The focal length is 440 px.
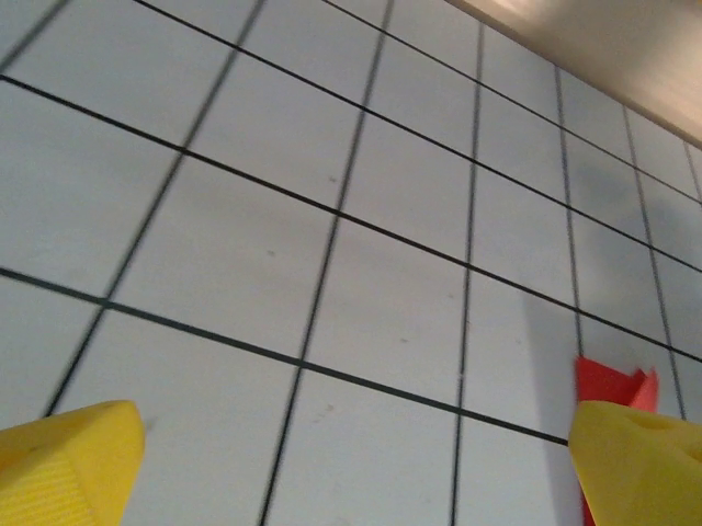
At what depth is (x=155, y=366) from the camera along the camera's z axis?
20.1 cm

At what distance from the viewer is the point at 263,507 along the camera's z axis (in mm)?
195

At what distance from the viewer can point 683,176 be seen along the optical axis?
1.594ft

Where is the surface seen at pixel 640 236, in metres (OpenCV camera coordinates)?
(0.272, -0.028, 0.402)

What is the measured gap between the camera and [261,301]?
9.23 inches

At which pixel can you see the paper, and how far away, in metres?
(614, 378), 0.310 metres

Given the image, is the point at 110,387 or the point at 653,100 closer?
the point at 110,387

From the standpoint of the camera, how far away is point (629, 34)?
46.0cm

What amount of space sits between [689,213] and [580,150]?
15.0 cm

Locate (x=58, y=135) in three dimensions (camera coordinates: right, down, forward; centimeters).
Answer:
(-15.4, -6.9, 22.8)

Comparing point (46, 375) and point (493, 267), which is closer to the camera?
point (46, 375)

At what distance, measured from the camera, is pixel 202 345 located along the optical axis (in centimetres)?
21.3

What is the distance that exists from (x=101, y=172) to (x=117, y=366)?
0.104m

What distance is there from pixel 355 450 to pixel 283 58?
269 mm

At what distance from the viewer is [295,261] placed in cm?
25.2

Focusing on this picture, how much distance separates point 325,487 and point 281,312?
0.090 m

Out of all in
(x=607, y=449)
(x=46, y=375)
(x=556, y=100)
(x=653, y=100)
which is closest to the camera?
(x=607, y=449)

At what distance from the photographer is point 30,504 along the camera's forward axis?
6.3cm
